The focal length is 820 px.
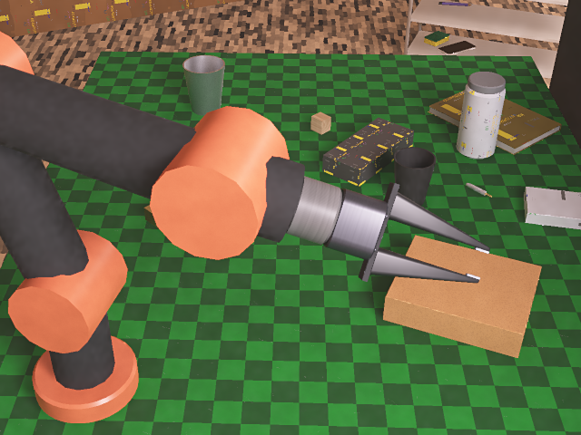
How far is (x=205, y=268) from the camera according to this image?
1299 mm

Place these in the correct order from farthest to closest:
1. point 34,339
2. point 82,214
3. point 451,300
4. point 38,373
point 82,214
point 451,300
point 38,373
point 34,339

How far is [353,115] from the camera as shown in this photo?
171.0cm

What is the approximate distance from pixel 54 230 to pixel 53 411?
26.2 cm

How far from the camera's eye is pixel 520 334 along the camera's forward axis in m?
1.127

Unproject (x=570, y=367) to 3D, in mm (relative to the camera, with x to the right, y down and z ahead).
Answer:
(385, 207, 1140)

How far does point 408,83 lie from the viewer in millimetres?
1830

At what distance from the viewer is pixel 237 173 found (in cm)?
72.1

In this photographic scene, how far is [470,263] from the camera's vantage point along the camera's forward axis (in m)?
1.247

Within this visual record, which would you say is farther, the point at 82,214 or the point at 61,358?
the point at 82,214

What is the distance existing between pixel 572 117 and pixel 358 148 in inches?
23.50

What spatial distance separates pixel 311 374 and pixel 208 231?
1.419 ft

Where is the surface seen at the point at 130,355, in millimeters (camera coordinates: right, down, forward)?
(-215, 186, 1095)

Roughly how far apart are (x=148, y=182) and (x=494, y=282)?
63.2cm

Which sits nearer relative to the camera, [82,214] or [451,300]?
[451,300]

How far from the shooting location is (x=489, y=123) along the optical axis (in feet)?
5.004

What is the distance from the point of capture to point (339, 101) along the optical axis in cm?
175.7
